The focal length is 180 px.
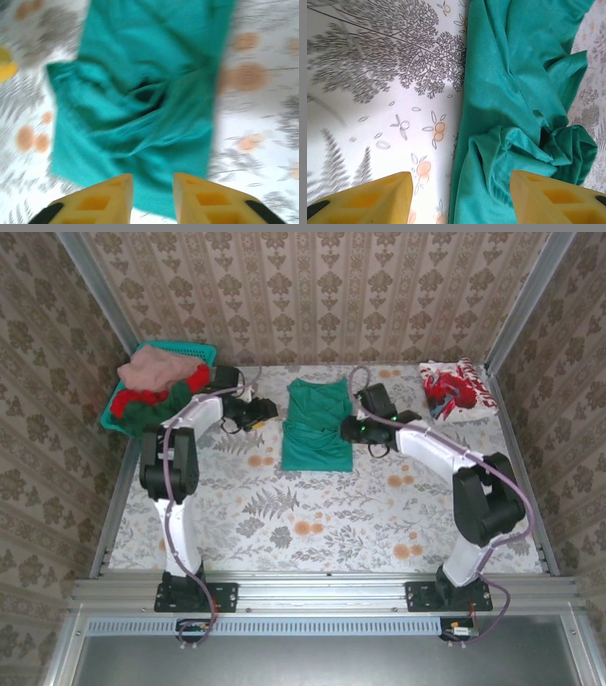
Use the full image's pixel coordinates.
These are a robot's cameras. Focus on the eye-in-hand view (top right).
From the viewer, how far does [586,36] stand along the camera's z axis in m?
0.318

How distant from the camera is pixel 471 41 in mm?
153

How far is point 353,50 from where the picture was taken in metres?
0.113

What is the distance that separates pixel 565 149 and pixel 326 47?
0.252m

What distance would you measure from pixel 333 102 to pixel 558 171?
24.0 centimetres

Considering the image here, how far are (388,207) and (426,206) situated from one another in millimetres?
107

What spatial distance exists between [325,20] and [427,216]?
0.164 m

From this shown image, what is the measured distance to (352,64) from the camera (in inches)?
4.48

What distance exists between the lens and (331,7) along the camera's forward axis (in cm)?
10.4

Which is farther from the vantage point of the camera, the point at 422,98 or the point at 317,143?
the point at 422,98

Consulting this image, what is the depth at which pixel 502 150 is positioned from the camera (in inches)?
5.91

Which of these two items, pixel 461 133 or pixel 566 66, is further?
pixel 566 66

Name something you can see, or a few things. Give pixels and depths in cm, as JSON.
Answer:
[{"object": "shirt", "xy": [508, 93], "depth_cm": 18.8}]

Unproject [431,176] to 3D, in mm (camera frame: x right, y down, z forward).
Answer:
(-24, 56, 159)

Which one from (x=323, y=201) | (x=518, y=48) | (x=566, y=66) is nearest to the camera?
(x=323, y=201)

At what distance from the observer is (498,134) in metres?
0.152

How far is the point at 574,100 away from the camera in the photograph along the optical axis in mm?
322

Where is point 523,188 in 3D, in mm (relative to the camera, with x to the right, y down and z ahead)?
(27, 32, 75)
